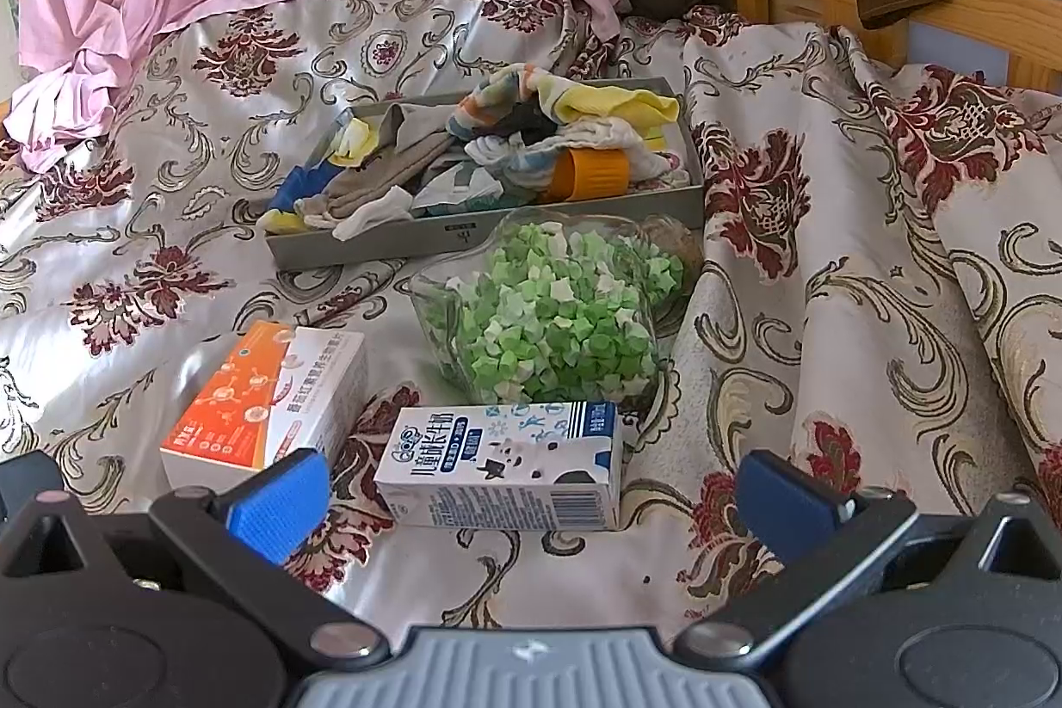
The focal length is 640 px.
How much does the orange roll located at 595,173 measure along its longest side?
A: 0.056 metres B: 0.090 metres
A
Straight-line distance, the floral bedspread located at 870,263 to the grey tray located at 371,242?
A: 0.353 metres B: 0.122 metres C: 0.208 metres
A
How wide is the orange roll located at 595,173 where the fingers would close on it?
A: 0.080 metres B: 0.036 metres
B
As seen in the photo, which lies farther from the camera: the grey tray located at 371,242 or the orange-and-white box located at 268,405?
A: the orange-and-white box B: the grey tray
B
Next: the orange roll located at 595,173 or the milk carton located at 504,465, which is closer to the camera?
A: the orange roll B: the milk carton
B
